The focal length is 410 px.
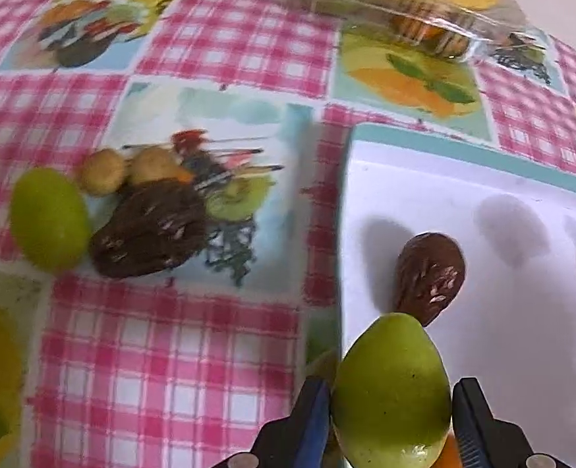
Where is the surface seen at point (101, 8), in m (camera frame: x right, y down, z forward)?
(-0.157, -0.176, 0.259)

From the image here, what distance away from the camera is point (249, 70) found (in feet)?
0.795

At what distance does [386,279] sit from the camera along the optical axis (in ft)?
0.641

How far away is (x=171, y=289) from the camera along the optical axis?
18.3 centimetres

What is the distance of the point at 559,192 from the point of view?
22.8 cm

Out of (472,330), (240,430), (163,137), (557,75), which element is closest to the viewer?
(240,430)

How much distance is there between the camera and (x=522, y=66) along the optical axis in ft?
1.070

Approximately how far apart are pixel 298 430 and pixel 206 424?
0.090m

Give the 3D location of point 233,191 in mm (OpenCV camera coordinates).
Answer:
(-29, -22, 210)

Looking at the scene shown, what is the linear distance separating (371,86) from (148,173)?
0.154 m

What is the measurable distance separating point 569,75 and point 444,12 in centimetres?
22.1

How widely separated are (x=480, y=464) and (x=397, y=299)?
0.362ft

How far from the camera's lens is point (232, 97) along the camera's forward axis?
0.233 metres

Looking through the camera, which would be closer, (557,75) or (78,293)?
(78,293)

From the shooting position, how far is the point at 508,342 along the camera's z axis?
0.620ft

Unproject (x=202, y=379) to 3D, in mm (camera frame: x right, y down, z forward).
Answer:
(-40, 62, 168)

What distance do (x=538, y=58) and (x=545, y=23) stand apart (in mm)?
85

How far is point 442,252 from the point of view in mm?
169

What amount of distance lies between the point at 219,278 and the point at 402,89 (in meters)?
0.175

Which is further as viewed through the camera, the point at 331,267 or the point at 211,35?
the point at 211,35

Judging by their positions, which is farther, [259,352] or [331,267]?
[331,267]

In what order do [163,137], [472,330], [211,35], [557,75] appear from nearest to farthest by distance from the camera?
[472,330] < [163,137] < [211,35] < [557,75]

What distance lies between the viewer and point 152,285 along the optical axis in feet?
0.600
